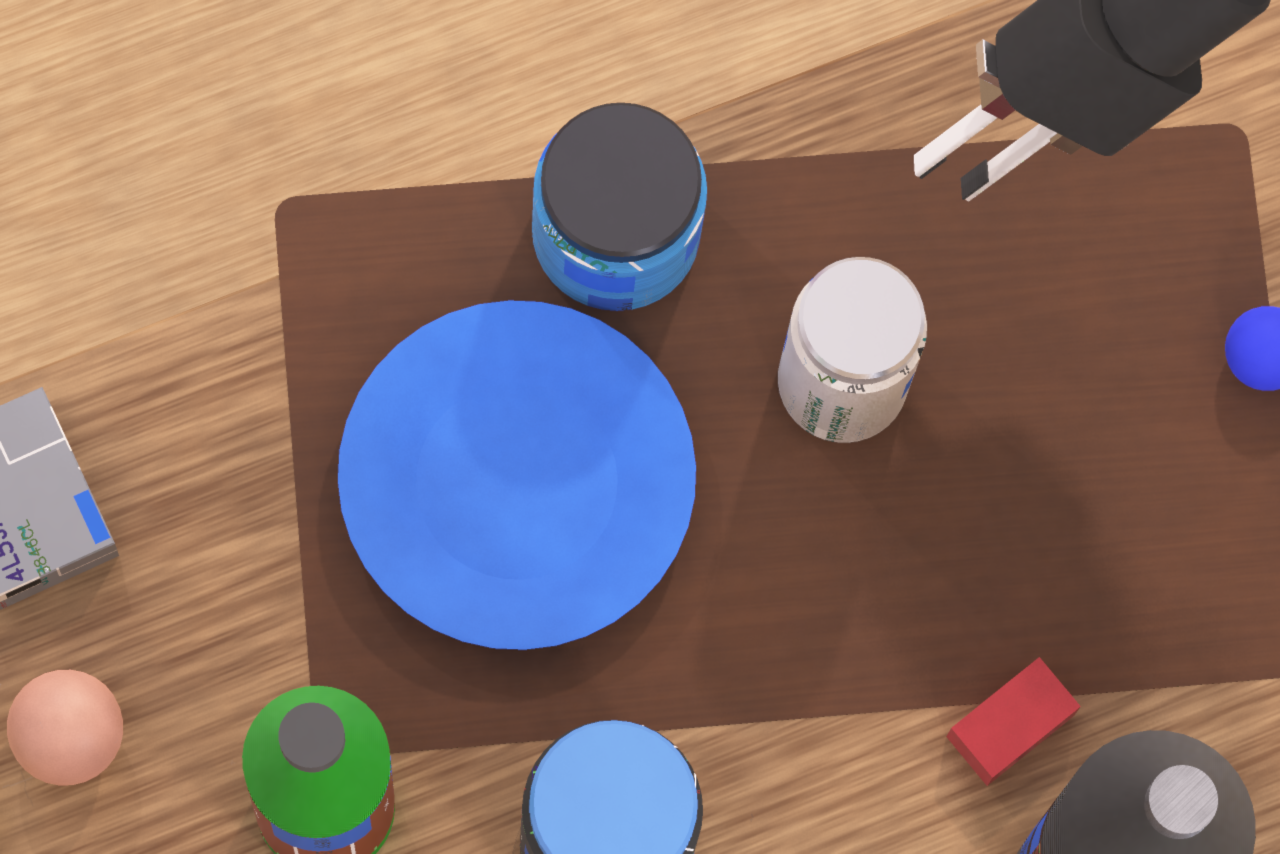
I want the one farther from the camera, the bottle near (1149,802) or the spot at (340,480).
=> The spot at (340,480) is deeper.
I want the one farther from the camera, the spot at (136,299) or the spot at (542,470).
=> The spot at (136,299) is deeper.
I want the one farther from the camera, the ball near (65,727) or the spot at (488,110).
=> The spot at (488,110) is deeper.
How far off is the ball near (65,727) from the jar near (618,206), in feet?
=> 1.2 feet
Tell me the distance from the viewpoint to the jar near (618,206). [feet]
=> Around 7.7 feet.
Please report the distance between the lens and the spot at (888,786). [feet]
=> 7.8 feet from the camera.
